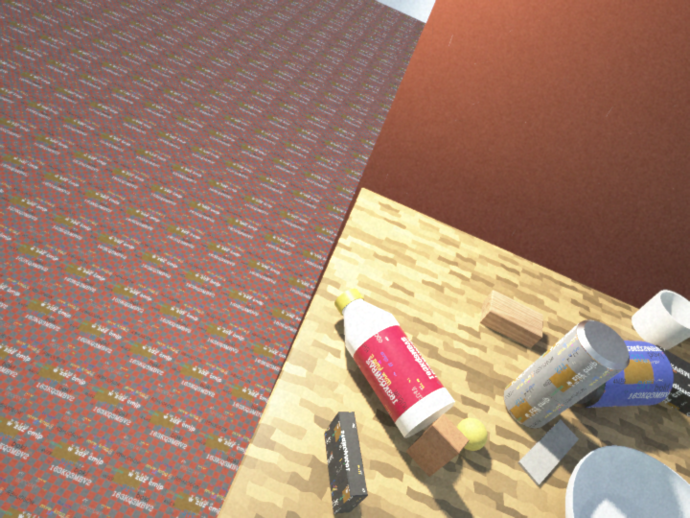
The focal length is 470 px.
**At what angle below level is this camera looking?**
44°

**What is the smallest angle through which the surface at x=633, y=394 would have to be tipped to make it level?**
68°

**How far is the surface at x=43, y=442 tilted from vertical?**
90°

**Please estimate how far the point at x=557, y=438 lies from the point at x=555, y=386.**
3 inches

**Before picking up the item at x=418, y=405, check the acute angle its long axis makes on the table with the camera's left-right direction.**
57°

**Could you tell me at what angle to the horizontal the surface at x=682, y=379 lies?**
0°

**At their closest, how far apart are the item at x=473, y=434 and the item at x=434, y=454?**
1 inch

